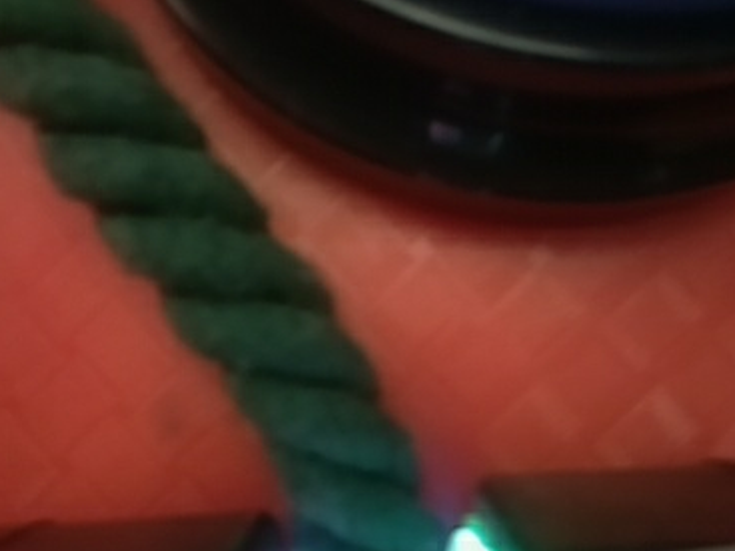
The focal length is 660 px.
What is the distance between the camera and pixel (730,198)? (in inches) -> Close to 2.6 in.
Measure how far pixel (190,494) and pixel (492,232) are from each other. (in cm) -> The distance is about 3.9 cm.
